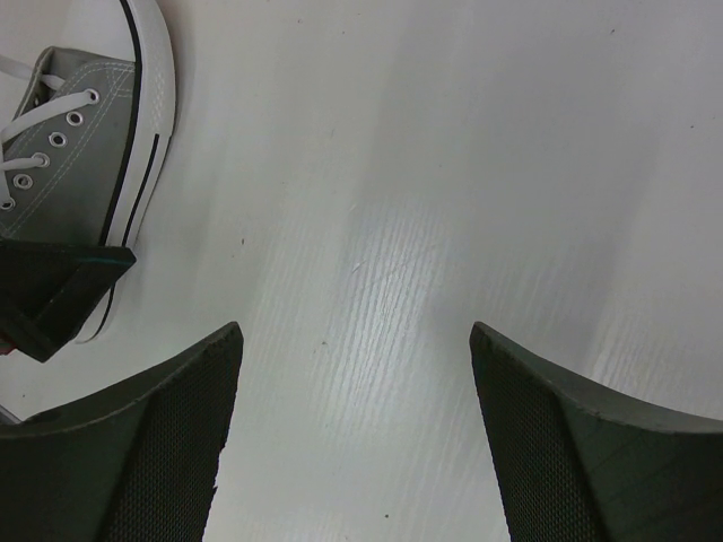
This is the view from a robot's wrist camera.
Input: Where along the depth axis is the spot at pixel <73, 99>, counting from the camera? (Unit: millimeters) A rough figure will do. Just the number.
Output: 265
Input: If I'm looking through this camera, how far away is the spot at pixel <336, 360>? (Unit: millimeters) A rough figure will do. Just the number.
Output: 249
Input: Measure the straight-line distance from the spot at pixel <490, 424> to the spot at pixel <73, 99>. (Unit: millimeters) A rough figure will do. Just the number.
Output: 292
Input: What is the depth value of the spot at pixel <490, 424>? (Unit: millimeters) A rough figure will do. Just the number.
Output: 128
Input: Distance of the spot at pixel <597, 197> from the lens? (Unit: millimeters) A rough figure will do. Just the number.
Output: 198
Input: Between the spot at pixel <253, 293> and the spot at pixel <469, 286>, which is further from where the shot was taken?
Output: spot at pixel <253, 293>
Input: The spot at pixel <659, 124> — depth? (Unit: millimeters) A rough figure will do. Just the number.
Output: 188
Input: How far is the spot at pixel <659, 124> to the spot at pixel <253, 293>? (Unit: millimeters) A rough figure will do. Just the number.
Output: 225
